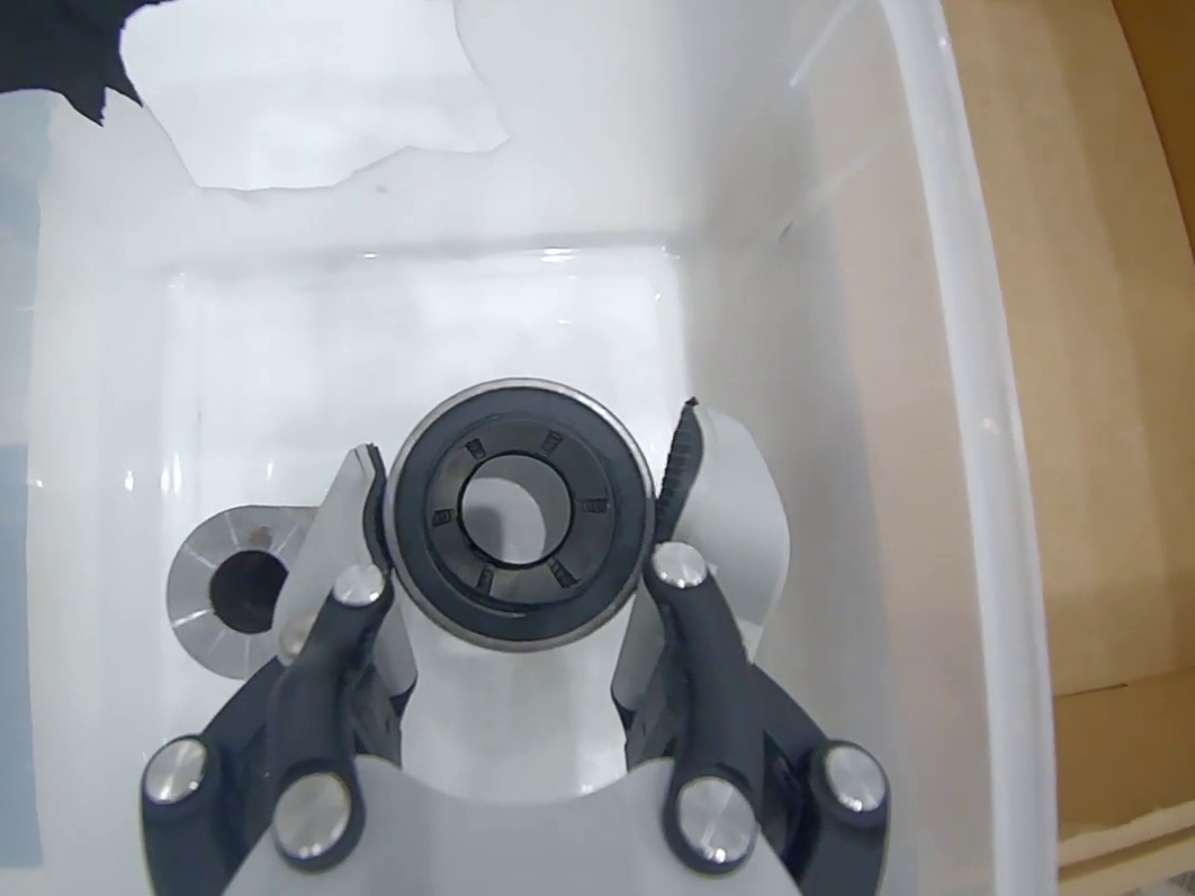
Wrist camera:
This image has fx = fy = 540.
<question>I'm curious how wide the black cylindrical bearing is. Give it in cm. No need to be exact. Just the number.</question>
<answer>5</answer>
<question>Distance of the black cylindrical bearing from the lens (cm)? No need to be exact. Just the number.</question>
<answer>10</answer>
